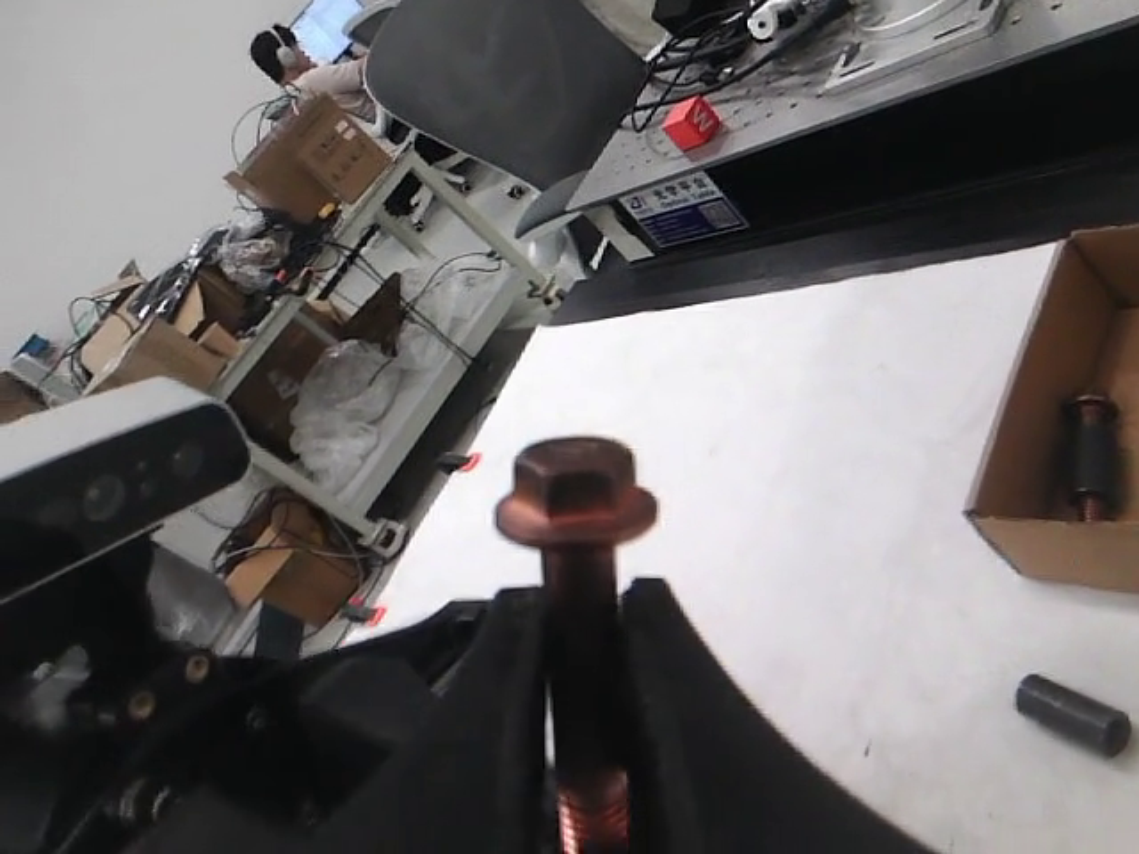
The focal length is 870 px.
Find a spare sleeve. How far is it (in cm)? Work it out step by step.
Pixel: (1072, 710)
Edge pixels: (1062, 737), (1082, 695)
Size in pixels = sqrt((1082 - 1062)**2 + (737 - 695)**2) = 47 px
Actual size ~ 1.6 cm
Distance = focal length * actual size / size in pixels = 870 * 1.6 / 47 = 29.6 cm
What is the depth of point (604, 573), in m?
0.103
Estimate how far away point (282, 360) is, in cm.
245.6
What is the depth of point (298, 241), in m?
2.210
